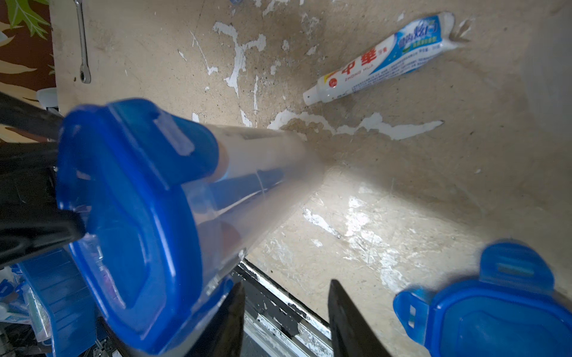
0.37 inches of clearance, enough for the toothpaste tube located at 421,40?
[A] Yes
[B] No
B
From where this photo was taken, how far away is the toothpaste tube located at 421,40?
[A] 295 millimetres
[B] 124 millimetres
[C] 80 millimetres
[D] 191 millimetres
B
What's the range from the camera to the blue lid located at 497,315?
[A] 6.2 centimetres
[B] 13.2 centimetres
B
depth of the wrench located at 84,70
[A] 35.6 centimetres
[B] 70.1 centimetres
A
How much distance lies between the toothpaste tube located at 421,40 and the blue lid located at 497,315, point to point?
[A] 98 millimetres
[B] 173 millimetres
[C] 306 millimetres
B
